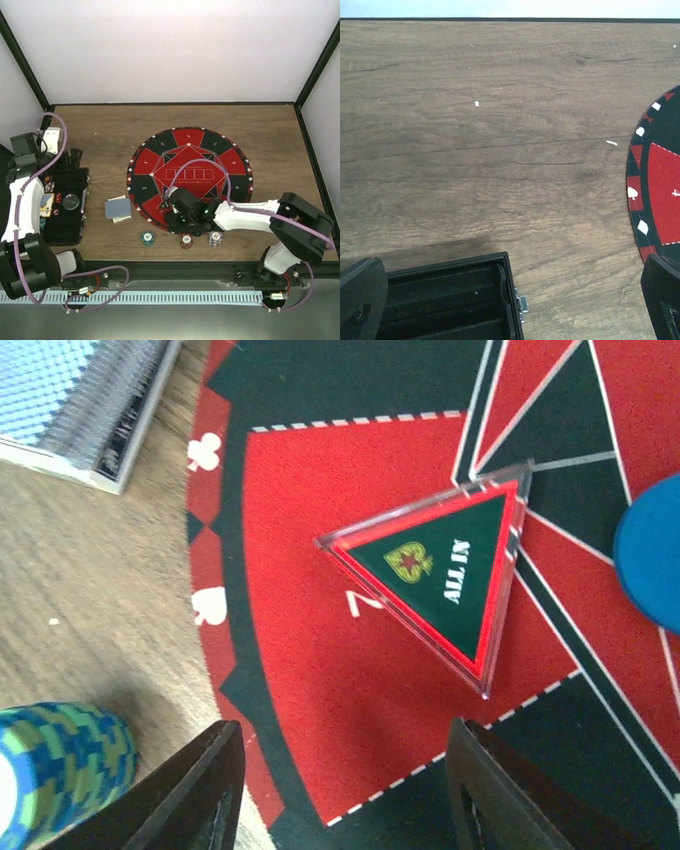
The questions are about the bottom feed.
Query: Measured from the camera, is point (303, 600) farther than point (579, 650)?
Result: yes
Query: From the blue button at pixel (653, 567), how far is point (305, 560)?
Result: 0.103 metres
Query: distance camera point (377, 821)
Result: 0.123 metres
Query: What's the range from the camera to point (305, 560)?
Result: 0.141 metres
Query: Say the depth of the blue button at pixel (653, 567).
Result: 0.114 metres
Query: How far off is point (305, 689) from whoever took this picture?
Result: 0.134 metres
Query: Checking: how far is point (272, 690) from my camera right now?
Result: 0.137 metres
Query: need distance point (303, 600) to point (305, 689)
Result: 0.029 metres
